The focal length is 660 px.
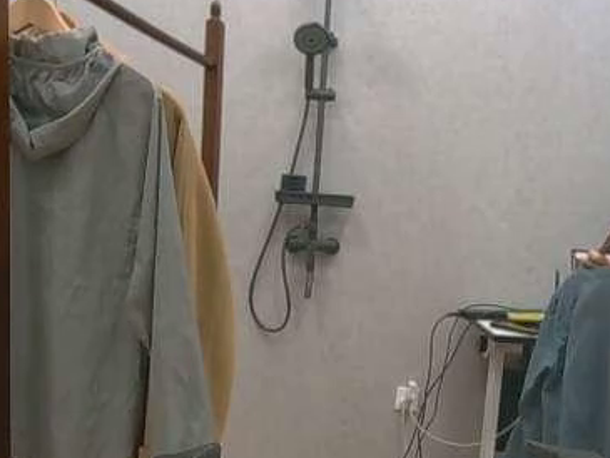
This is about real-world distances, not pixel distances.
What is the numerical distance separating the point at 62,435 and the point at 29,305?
0.21m

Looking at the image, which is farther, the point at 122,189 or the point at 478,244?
the point at 478,244

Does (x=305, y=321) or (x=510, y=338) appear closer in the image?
(x=510, y=338)

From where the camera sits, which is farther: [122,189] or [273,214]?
[273,214]

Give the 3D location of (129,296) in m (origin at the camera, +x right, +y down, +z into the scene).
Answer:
(-0.260, 0.102, 0.988)

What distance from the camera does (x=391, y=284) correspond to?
96.66 inches

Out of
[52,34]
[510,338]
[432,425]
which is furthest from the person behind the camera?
[432,425]

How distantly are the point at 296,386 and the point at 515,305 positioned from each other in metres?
0.89

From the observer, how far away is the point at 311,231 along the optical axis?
7.871 feet

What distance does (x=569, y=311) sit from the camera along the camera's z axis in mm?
1561

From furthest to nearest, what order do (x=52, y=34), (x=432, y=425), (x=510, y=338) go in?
1. (x=432, y=425)
2. (x=510, y=338)
3. (x=52, y=34)

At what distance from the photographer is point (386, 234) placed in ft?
8.06

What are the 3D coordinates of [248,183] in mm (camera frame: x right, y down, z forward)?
(-206, -163, 2480)

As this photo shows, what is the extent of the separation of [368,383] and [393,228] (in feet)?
1.96

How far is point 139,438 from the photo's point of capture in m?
1.02

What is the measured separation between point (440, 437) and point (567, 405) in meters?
1.07

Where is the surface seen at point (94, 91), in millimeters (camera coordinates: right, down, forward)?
(-303, -196, 996)

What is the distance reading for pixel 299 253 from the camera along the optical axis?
2.47 m

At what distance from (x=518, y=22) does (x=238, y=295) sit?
4.663 feet

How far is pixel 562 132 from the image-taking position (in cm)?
241.9

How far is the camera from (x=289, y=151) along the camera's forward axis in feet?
8.11

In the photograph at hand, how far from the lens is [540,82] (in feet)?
7.95

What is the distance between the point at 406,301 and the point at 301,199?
21.79 inches
